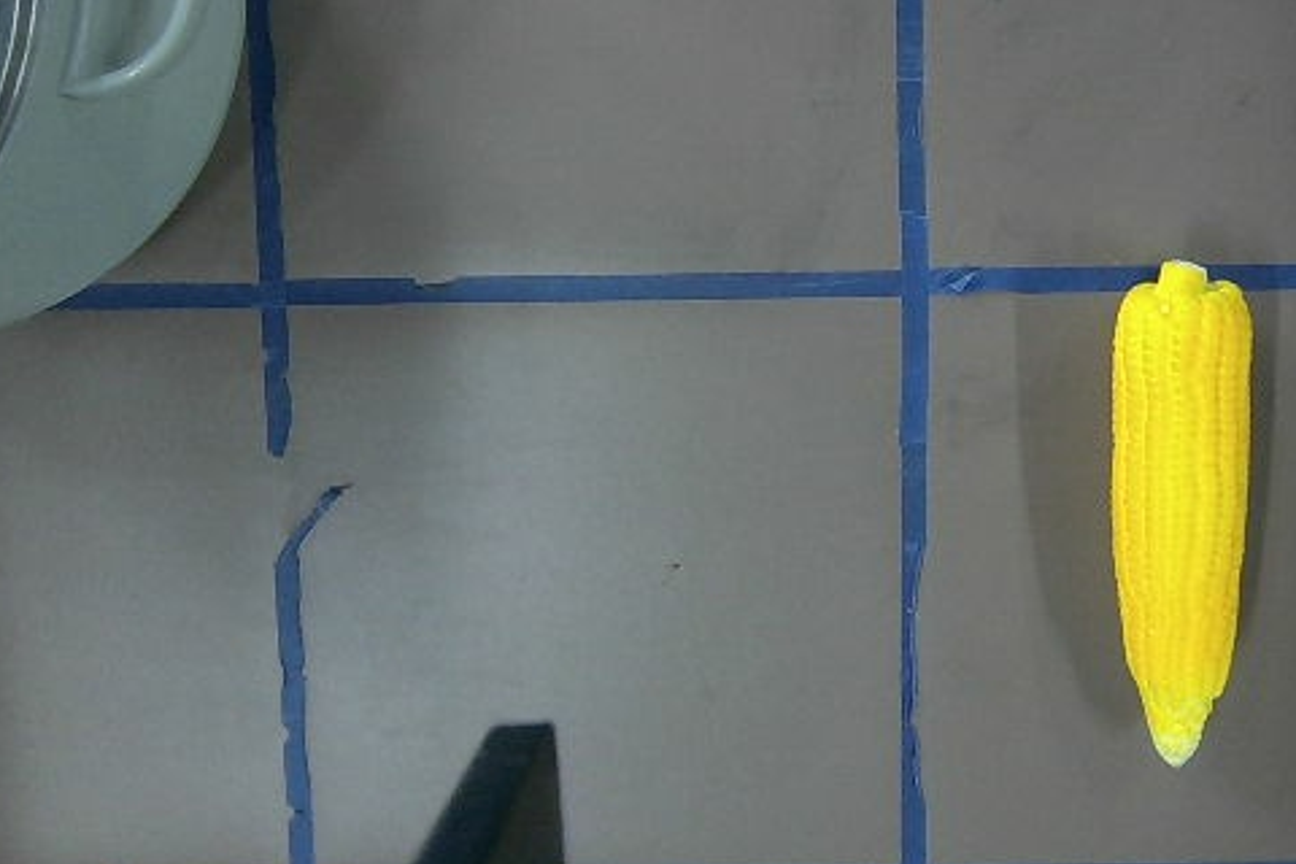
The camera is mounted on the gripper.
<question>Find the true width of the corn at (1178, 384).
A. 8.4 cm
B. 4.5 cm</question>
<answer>B</answer>
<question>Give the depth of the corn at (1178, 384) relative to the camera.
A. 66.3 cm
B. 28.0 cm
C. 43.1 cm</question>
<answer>C</answer>
